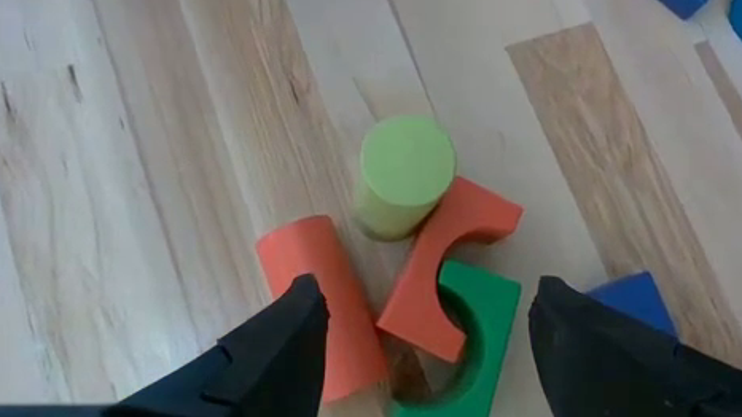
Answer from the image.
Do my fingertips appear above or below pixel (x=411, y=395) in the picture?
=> Above
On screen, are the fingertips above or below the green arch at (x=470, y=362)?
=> Above
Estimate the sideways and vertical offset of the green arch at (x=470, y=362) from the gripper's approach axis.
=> Right by 0.9 inches, down by 2.2 inches
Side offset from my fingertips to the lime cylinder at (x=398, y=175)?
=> Left by 0.2 inches
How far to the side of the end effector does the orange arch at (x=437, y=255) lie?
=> Right by 0.4 inches
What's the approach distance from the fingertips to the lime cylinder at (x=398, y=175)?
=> 2.1 inches
